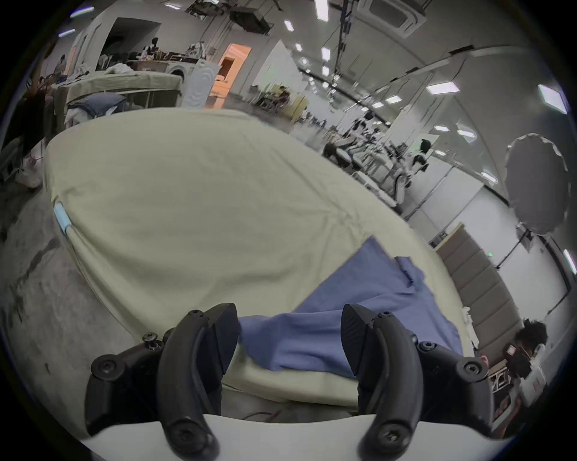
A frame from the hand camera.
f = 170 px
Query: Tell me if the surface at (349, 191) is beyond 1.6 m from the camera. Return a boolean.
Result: false
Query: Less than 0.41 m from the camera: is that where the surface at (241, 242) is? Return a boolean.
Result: true
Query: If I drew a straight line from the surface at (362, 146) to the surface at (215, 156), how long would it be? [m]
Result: 5.26 m
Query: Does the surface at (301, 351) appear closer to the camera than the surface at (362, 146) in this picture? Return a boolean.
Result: true
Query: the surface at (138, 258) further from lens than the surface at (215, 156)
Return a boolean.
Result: false
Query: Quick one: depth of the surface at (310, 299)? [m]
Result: 0.20 m
